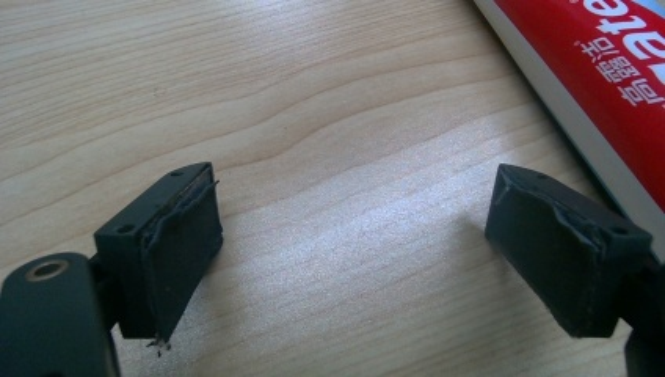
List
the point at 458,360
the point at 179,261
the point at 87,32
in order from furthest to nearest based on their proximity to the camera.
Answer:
the point at 87,32, the point at 458,360, the point at 179,261

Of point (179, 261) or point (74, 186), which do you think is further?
point (74, 186)

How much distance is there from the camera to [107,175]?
0.372ft

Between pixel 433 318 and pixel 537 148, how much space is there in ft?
0.234

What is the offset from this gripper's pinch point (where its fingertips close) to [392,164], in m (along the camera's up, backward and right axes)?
(0.010, -0.005, 0.011)

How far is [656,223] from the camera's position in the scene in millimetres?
91

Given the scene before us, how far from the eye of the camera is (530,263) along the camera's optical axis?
0.062 metres

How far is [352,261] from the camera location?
104 millimetres

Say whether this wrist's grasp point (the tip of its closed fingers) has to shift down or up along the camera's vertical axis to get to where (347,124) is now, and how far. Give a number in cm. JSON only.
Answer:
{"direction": "up", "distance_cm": 2.5}

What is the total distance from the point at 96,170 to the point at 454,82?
0.435 ft

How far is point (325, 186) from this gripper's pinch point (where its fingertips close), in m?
0.013

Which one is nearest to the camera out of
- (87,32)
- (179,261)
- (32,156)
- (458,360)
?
(179,261)

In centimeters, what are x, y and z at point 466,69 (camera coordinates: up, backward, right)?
(4.7, -13.4, 5.3)

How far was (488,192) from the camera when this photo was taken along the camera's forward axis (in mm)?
114

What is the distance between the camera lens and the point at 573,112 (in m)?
0.108

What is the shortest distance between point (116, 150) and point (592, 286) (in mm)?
134

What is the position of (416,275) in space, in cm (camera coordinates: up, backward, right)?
(-2.6, -10.2, 2.5)

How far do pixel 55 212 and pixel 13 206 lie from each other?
0.046ft

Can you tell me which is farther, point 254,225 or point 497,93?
point 497,93

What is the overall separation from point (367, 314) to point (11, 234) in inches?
4.41

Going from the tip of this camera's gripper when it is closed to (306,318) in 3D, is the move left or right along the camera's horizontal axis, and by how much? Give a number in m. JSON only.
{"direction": "left", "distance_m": 0.017}

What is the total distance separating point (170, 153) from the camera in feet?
0.384

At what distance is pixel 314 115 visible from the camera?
0.407 ft

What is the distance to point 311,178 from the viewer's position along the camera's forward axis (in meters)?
0.114

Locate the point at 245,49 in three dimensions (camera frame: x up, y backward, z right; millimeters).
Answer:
(56, -136, -35)

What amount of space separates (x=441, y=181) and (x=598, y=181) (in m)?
0.055

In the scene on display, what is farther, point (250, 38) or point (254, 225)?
point (250, 38)
